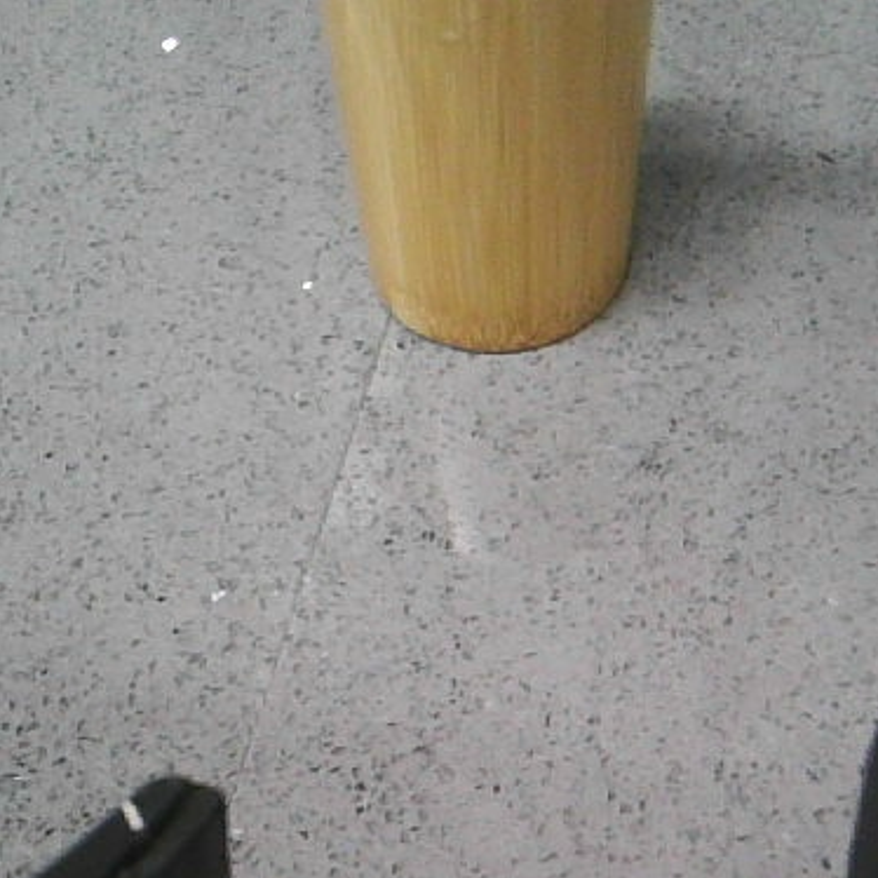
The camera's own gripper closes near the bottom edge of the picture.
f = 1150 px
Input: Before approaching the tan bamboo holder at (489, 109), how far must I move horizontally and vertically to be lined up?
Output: 0.009 meters left, 0.069 meters up
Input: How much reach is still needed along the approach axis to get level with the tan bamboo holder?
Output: 0.185 meters
